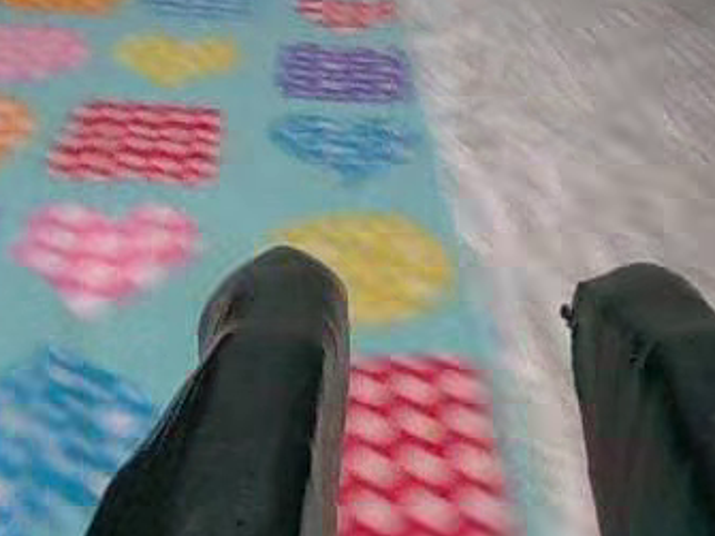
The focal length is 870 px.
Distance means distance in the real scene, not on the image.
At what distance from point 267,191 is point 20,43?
0.369m

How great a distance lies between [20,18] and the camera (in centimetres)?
93.5

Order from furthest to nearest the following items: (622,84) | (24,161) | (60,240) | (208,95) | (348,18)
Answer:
(348,18) → (622,84) → (208,95) → (24,161) → (60,240)

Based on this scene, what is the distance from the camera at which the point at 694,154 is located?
0.793 m

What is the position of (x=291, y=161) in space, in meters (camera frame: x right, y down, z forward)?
(-0.055, -0.090, 0.737)

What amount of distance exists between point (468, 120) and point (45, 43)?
439mm

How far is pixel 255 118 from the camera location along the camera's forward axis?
798 millimetres

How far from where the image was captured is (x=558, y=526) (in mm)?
439

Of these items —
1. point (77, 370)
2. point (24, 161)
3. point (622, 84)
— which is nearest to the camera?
point (77, 370)

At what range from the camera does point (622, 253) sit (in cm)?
65.4

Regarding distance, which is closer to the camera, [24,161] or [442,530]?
[442,530]

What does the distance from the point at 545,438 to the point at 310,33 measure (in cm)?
62.5

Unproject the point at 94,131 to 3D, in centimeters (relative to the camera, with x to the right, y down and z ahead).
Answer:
(-22.7, -11.9, 75.8)

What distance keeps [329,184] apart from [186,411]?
0.646m

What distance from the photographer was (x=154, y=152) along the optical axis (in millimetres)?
734

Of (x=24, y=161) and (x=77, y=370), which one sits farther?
(x=24, y=161)

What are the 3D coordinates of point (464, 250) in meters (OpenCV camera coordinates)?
(0.081, -0.012, 0.644)

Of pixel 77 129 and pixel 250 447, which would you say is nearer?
pixel 250 447

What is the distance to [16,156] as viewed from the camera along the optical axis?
71.3cm

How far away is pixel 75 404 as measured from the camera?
489 mm

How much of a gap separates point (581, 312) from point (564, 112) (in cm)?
79.3

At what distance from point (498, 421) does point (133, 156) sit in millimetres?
396

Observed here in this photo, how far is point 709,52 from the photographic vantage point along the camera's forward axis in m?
1.018
